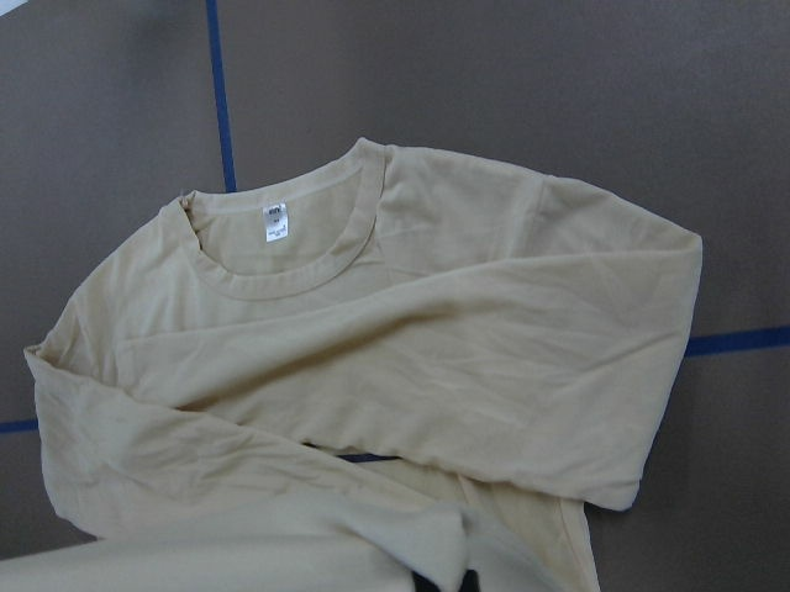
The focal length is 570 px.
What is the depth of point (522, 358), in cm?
34.2
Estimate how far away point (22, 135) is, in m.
0.542
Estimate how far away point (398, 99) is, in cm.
39.0
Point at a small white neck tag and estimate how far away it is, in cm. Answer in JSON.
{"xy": [275, 215], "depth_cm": 42.3}
